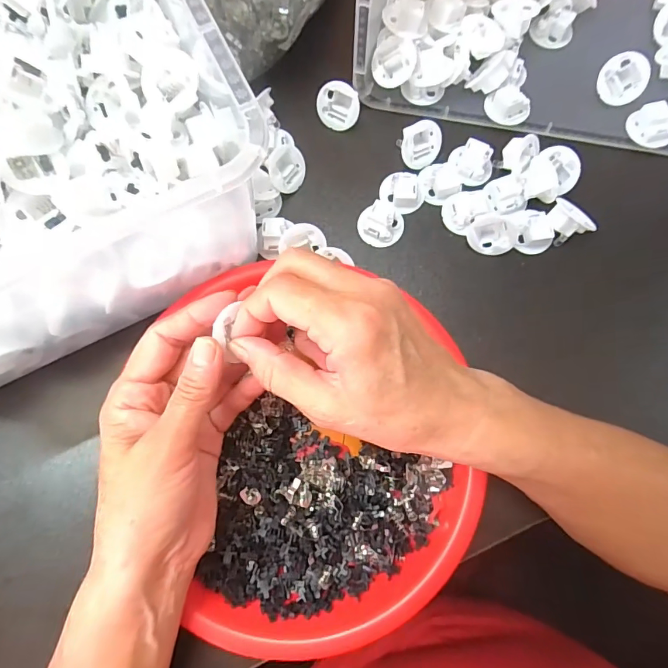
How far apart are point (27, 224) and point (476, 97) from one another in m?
0.314

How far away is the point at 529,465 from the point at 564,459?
0.067ft

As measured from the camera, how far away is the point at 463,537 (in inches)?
9.89

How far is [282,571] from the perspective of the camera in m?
0.263

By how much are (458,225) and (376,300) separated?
15.8 cm

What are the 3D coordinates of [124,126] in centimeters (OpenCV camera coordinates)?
(-11.8, -11.7, 24.2)

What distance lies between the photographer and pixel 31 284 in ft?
0.789

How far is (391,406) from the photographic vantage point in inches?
7.64

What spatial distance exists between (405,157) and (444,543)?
0.260 m

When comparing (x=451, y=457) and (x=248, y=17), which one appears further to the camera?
(x=248, y=17)

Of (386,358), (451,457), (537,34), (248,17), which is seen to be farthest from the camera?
(537,34)

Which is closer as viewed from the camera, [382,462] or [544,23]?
[382,462]

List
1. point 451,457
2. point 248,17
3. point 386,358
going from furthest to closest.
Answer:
point 248,17 > point 451,457 > point 386,358

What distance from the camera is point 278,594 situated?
25.7 cm

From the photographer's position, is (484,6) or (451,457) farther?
(484,6)

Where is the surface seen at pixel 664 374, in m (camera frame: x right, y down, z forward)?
(0.273, 0.034, 0.355)

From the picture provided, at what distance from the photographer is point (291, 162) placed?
321 millimetres

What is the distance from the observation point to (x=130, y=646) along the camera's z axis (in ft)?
0.675

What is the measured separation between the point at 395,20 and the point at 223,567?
377 mm

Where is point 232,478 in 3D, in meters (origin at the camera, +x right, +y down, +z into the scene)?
(-0.063, 0.090, 0.267)

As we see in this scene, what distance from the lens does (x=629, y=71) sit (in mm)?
314

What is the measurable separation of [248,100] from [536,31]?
0.292m

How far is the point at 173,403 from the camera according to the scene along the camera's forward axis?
0.685 ft
